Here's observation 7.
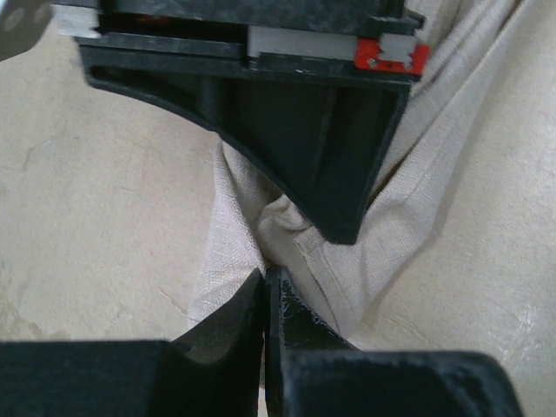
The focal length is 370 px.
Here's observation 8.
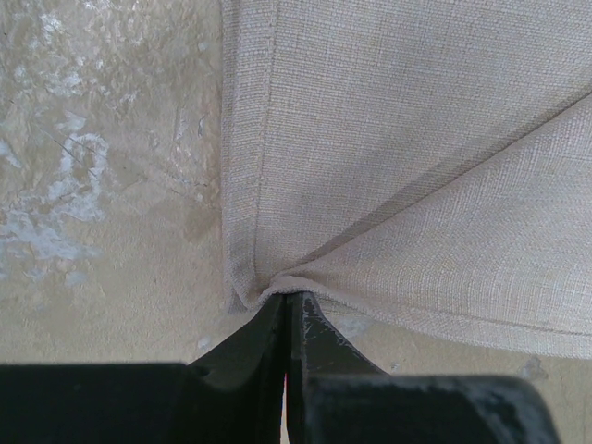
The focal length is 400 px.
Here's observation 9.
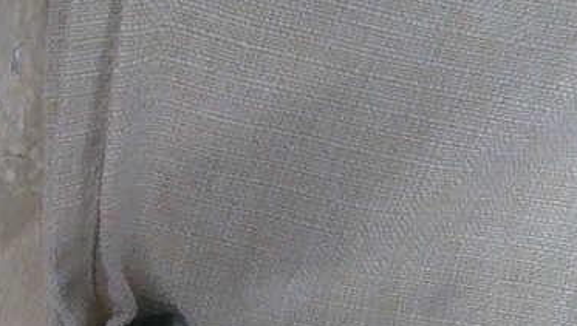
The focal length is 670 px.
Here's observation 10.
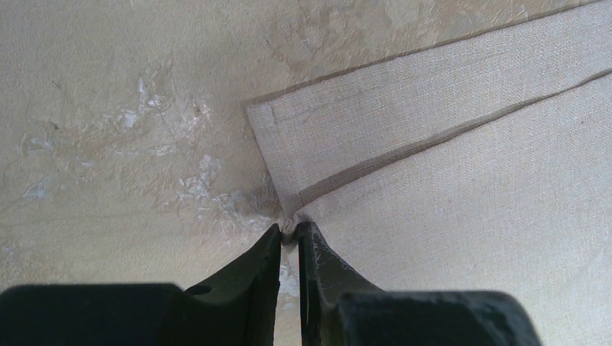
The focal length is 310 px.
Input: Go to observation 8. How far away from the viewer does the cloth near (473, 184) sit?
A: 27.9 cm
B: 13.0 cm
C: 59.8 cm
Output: B
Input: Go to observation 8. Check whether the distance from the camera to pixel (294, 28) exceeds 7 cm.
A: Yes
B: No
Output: A
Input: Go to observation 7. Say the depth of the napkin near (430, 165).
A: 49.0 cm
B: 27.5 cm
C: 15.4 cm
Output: C
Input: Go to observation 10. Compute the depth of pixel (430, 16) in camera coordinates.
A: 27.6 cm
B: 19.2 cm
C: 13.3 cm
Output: C
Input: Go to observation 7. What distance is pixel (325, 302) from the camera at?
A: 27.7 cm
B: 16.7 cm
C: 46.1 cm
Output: B
